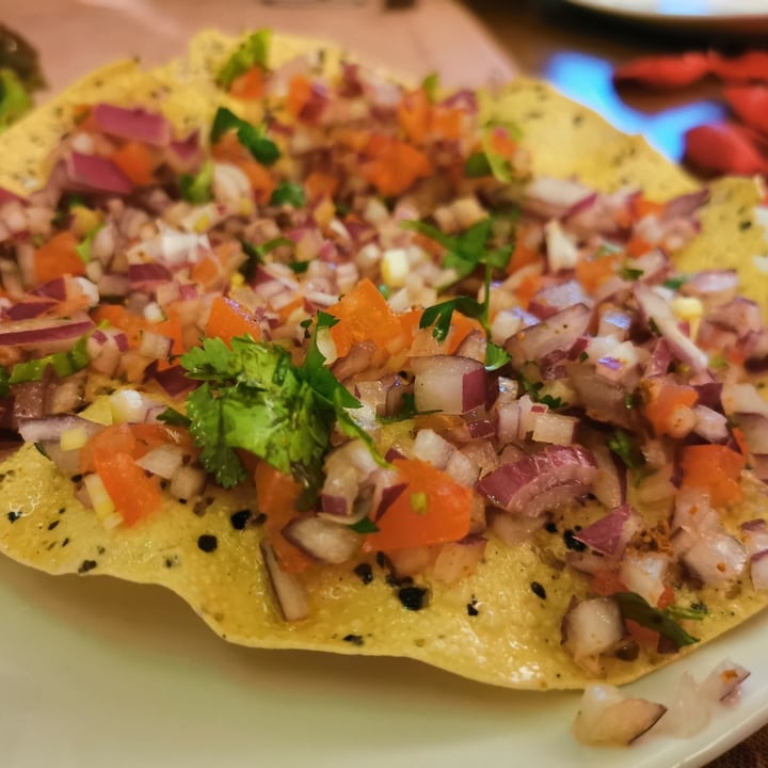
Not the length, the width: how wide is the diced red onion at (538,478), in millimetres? Approx. 9 mm
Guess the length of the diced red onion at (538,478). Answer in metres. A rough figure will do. Approx. 0.02 m
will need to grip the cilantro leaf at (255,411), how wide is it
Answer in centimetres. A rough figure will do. Approx. 3 cm
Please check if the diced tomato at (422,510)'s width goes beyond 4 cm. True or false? False
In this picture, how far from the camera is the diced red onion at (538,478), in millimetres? Approx. 194 mm
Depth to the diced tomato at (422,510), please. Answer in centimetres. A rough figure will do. Approx. 18 cm
